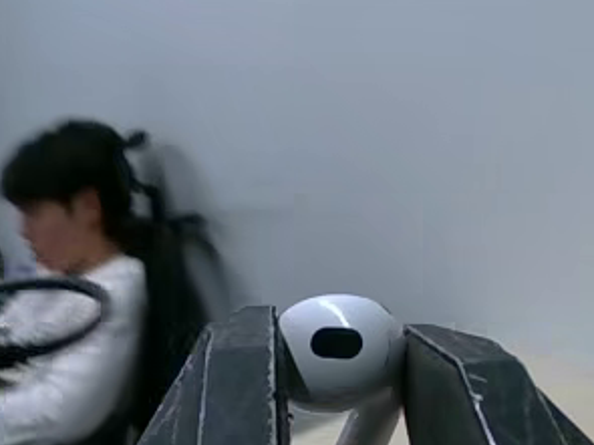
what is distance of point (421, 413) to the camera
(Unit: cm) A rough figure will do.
about 9 cm
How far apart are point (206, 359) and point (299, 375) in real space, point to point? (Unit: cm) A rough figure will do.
about 2 cm
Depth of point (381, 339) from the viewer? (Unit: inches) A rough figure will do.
about 4 in
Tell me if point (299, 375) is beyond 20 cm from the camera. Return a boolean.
false
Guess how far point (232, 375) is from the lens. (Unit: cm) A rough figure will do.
about 8 cm
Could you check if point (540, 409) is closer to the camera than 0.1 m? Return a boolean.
true
